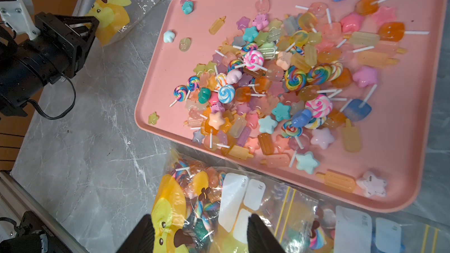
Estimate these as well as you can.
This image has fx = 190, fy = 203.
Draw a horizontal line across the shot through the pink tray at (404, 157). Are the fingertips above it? no
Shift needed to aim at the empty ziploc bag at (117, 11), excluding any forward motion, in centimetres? 17.3 cm left, 9.5 cm up
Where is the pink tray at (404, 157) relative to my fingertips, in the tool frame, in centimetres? 20.5 cm right, 3.1 cm down, 9.3 cm forward
